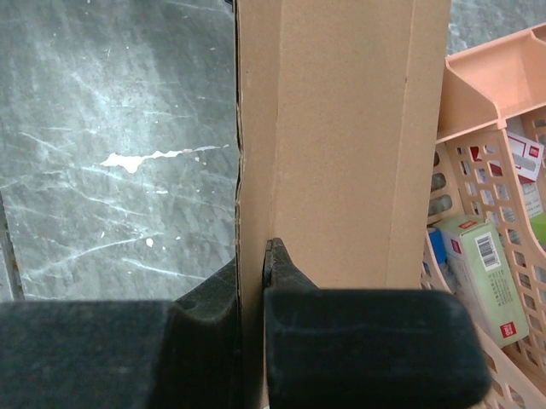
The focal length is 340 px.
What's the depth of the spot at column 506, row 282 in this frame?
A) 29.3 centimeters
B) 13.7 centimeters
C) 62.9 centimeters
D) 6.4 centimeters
A
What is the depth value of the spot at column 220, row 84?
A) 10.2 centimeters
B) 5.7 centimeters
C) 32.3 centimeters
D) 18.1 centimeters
C
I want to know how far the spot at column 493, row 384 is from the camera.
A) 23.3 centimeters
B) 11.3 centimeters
A
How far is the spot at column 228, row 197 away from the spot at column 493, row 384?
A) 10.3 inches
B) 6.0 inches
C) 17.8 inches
A
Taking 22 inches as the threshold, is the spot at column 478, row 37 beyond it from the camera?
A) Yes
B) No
B
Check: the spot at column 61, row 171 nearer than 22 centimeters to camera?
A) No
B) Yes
A
